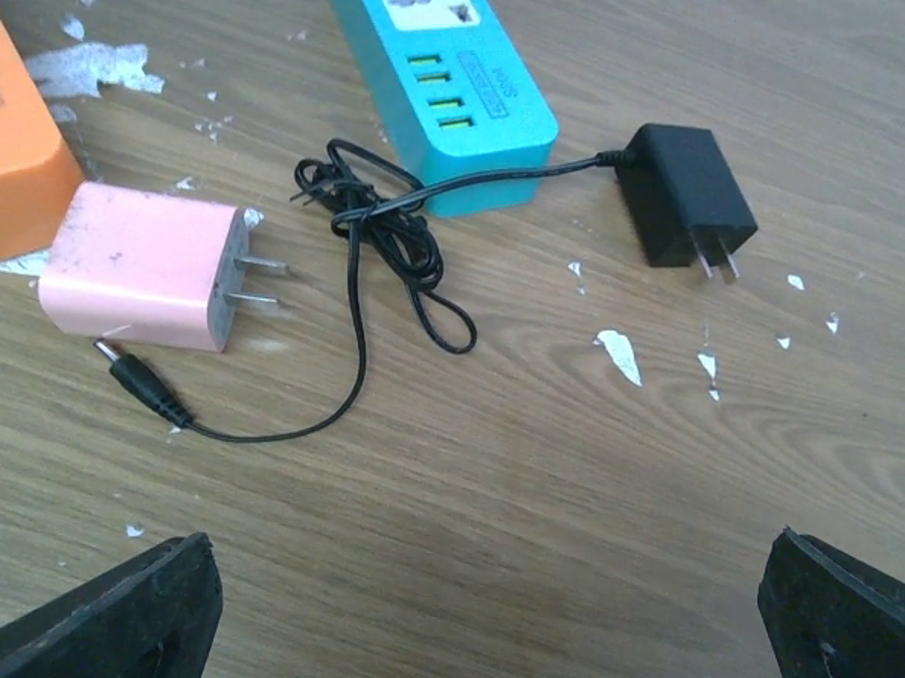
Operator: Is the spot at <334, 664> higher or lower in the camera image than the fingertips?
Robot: lower
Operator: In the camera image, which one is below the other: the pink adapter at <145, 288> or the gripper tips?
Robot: the gripper tips
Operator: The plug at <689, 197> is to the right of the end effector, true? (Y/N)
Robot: Y
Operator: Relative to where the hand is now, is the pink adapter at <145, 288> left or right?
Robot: left
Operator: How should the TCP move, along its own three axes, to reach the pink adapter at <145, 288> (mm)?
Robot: left 91 millimeters, up 22 millimeters and forward 78 millimeters
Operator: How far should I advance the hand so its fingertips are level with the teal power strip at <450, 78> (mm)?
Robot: 161 millimeters
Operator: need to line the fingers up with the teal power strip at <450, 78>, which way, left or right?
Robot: left
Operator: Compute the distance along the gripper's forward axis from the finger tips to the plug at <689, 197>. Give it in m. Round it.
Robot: 0.15 meters
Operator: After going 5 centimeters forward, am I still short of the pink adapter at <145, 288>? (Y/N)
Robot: Y
